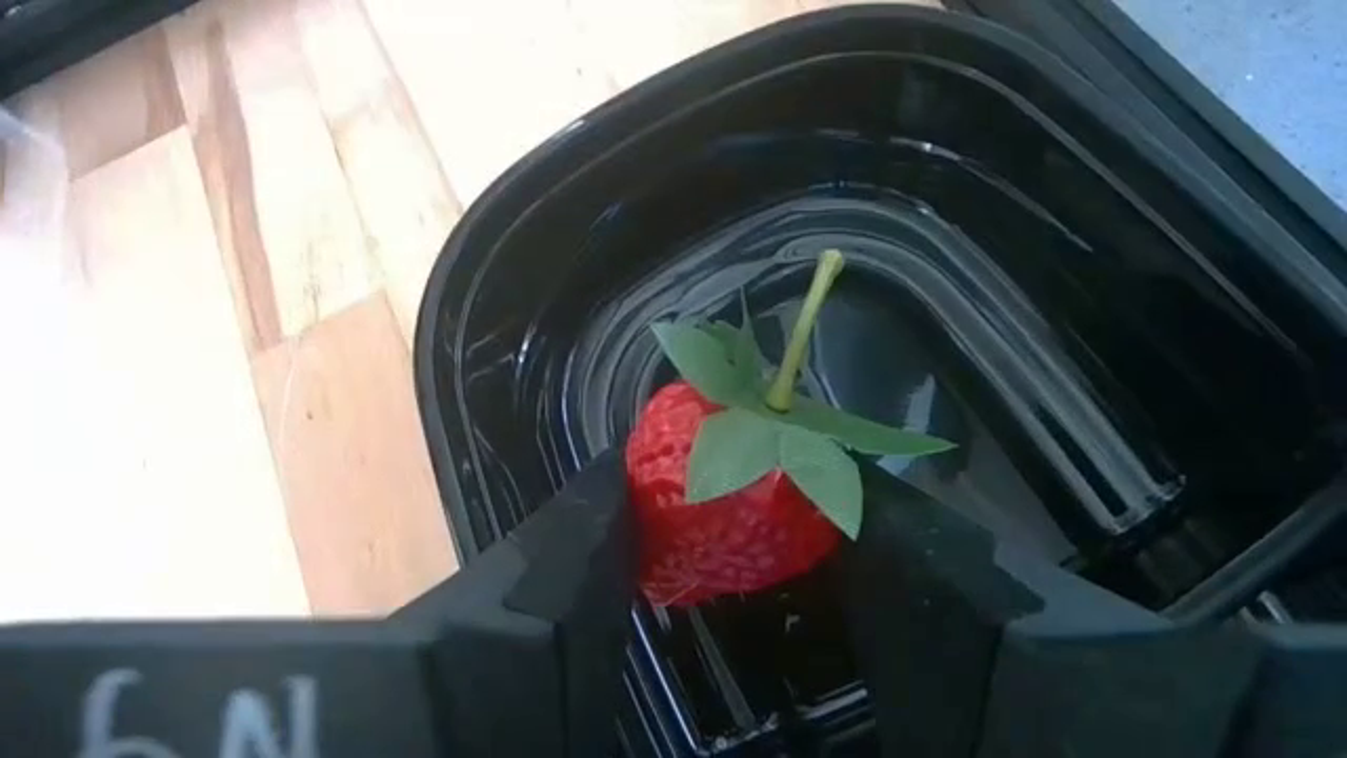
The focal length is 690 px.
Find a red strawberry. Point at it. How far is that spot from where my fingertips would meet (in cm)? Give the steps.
Where the fingertips would meet: at (741, 497), depth ≈ 10.9 cm
Red strawberry: at (731, 544), depth ≈ 9.5 cm
Ahead = object depth - fingertip depth = 9.5 - 10.9 = -1.4 cm
Right of the fingertips ≈ -0.3 cm
Down from the fingertips ≈ 0.4 cm
Distance = sqrt(ahead^2 + right^2 + down^2) = sqrt((-1.4)^2 + (-0.3)^2 + 0.4^2) = 1.5 cm
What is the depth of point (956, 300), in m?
0.151
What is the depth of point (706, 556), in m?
0.097
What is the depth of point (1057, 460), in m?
0.141
